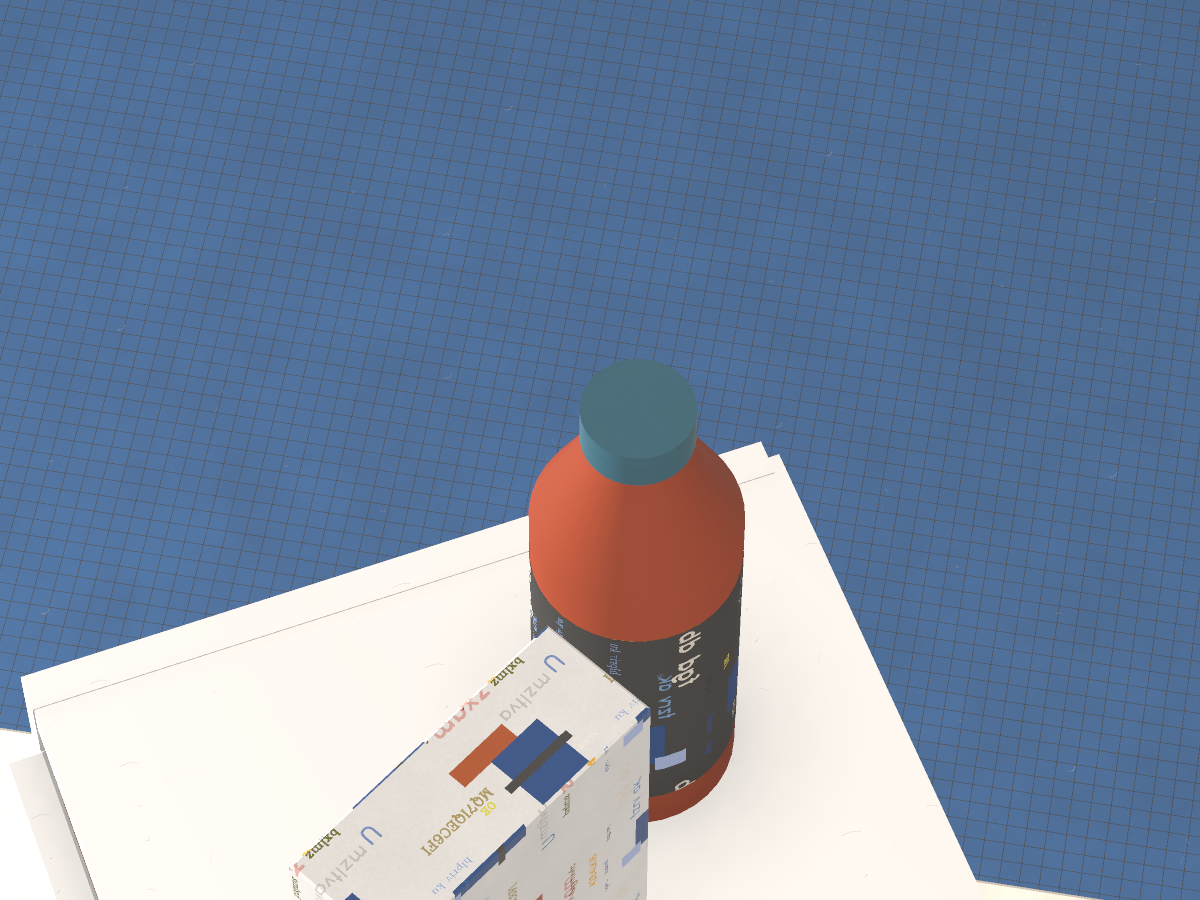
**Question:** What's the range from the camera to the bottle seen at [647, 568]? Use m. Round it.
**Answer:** Approximately 1.3 m

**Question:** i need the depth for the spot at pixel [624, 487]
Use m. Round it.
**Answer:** Approximately 1.3 m

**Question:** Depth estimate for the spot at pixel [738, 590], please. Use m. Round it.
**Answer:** Approximately 1.3 m

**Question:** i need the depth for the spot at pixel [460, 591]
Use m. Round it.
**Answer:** Approximately 1.4 m

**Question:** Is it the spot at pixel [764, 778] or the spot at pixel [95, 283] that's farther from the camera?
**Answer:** The spot at pixel [95, 283]

